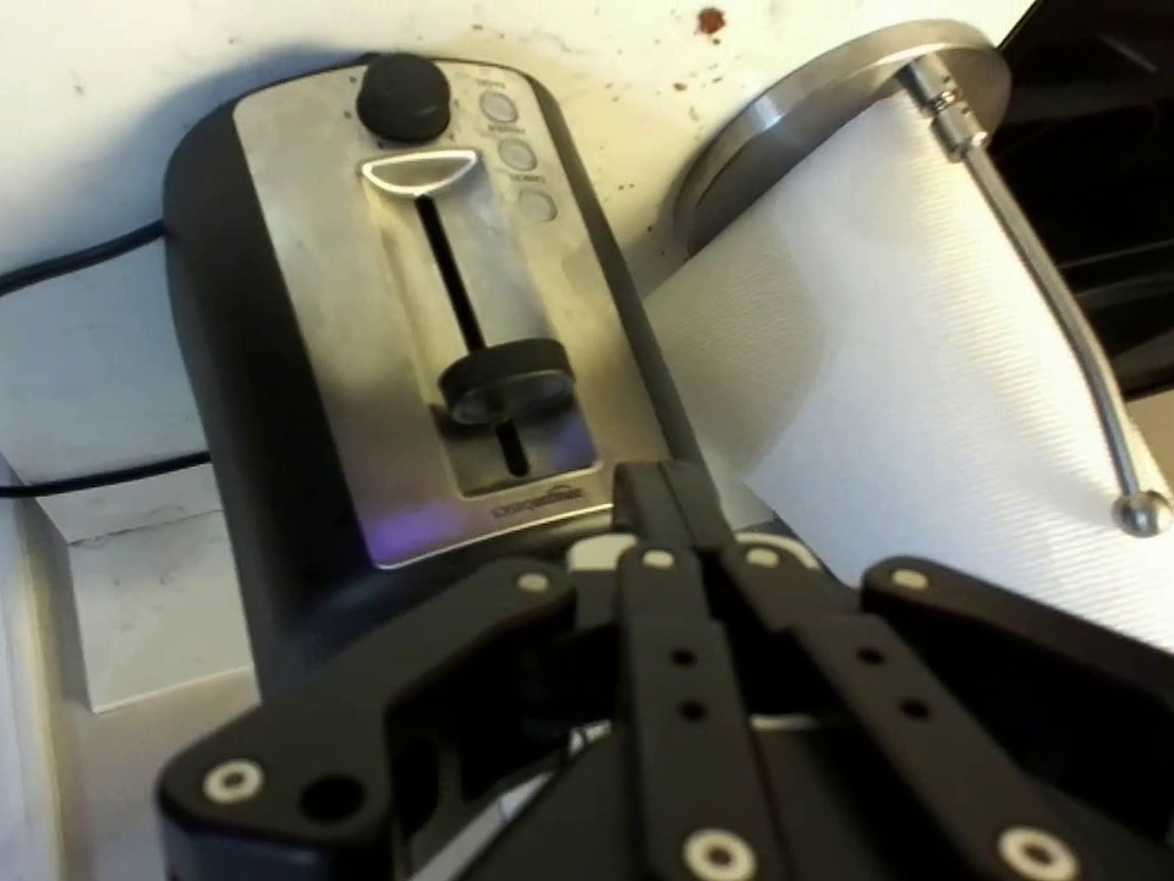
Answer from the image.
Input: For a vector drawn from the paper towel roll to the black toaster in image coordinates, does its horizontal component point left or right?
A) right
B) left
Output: B) left
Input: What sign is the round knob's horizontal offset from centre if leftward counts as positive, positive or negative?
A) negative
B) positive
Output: B) positive
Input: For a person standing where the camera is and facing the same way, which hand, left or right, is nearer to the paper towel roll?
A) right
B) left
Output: A) right
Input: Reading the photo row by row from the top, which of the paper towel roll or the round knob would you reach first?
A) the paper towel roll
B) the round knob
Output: B) the round knob
